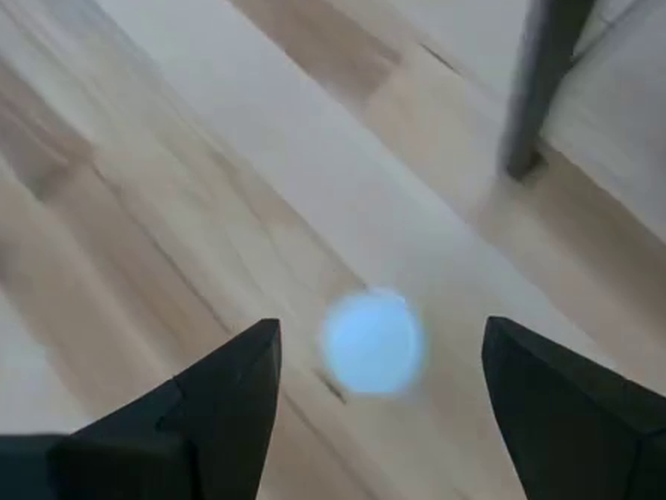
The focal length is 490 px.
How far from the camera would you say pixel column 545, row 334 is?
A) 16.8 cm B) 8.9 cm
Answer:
A
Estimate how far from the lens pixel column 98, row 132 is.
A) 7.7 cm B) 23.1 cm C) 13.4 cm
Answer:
B
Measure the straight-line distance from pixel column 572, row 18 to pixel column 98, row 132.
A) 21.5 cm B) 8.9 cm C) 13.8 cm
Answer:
A
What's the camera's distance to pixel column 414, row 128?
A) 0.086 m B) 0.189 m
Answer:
B
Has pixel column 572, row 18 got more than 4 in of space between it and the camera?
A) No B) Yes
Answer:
A
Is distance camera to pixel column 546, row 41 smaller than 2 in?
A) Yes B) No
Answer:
B
